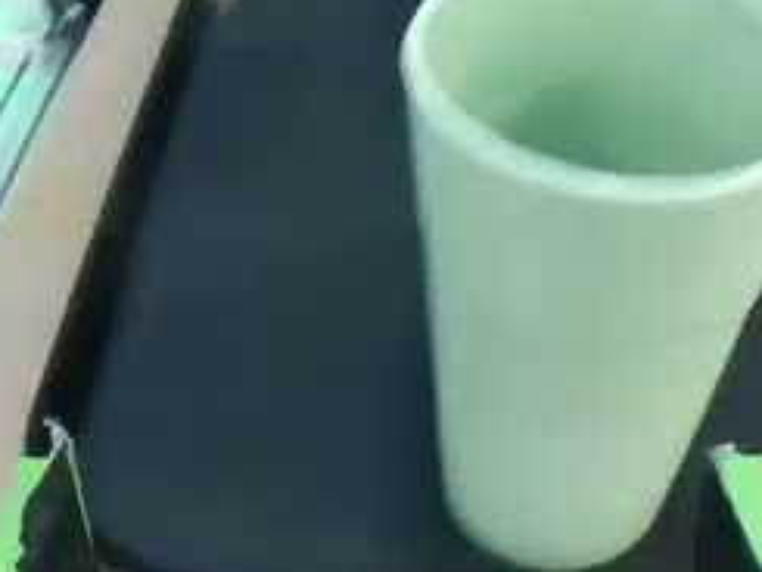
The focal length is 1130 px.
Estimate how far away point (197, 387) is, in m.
0.35
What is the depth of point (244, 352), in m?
0.36
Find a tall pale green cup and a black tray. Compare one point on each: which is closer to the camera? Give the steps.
Tall pale green cup: at (620, 101), depth ~ 26.8 cm
Black tray: at (237, 371), depth ~ 35.9 cm
Comparison: 26.8 < 35.9
Closer: tall pale green cup
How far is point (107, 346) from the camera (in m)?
0.37
